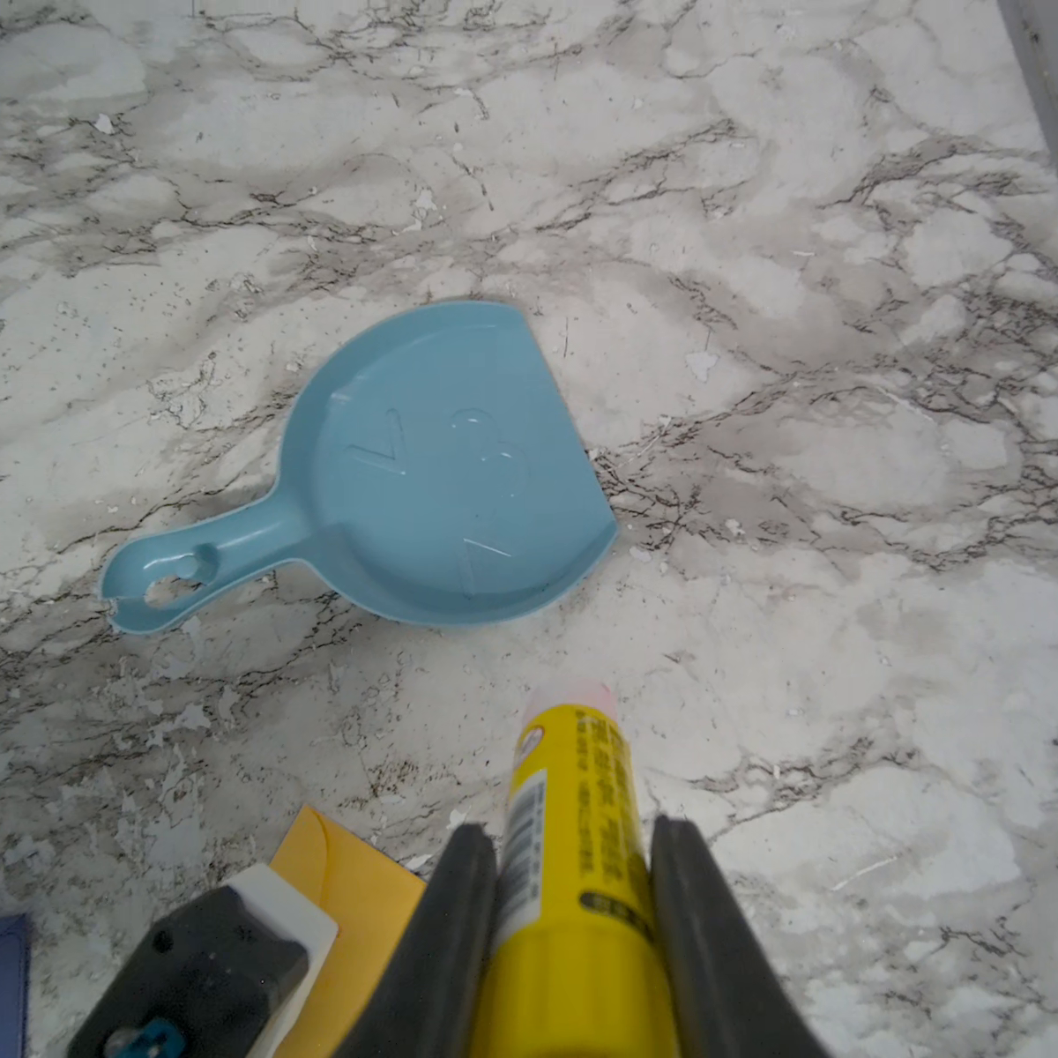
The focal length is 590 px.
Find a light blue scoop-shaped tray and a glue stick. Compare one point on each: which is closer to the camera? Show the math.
Light blue scoop-shaped tray: at (434, 497), depth ≈ 27.8 cm
Glue stick: at (575, 997), depth ≈ 6.0 cm
Depths: 6.0 < 27.8
Closer: glue stick
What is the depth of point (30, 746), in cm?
25.4
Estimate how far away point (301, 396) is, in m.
0.265
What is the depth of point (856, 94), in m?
0.334
